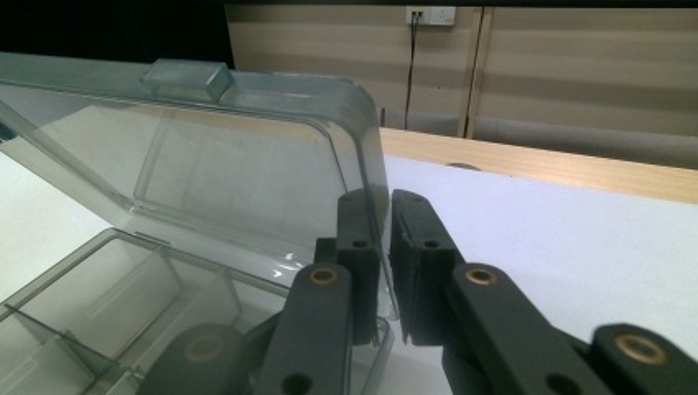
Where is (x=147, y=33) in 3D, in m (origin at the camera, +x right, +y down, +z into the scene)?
(-0.637, -0.518, 1.125)

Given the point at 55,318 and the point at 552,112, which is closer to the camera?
the point at 55,318

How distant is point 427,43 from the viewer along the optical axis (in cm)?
130.4

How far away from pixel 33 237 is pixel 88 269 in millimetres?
125

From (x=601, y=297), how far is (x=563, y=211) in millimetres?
86

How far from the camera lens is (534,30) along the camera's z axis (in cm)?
118.7

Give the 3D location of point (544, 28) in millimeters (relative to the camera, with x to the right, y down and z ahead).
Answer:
(648, -558, 1177)

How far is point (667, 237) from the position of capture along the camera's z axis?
262 millimetres

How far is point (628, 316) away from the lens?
211 mm

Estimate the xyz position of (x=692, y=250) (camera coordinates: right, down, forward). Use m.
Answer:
(0.241, 0.038, 0.250)

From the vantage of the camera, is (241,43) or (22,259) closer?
(22,259)

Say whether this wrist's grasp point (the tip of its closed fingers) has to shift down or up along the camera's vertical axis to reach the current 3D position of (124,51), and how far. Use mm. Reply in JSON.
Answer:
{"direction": "up", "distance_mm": 456}

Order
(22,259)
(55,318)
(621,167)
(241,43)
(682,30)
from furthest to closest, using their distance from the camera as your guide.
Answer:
(241,43)
(682,30)
(621,167)
(22,259)
(55,318)

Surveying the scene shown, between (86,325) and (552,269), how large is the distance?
0.279 metres

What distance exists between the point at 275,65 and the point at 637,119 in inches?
54.77

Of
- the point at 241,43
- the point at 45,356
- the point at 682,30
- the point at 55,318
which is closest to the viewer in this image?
the point at 45,356

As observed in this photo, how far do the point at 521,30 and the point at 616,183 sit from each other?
1.059m

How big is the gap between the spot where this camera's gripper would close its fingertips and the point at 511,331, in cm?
6.1

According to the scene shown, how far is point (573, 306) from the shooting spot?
0.218 meters

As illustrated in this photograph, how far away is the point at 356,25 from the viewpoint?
133.5 cm

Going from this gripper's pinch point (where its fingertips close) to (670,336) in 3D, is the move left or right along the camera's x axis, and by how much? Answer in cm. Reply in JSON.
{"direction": "right", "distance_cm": 17.2}

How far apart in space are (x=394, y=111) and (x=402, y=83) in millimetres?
125

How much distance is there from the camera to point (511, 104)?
135.0 centimetres

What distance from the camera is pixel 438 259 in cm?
7.7

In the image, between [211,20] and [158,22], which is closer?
[158,22]

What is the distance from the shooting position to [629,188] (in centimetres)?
34.3

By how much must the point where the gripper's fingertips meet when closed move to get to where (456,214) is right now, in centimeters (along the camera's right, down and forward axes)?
(8.0, 0.8, 18.1)
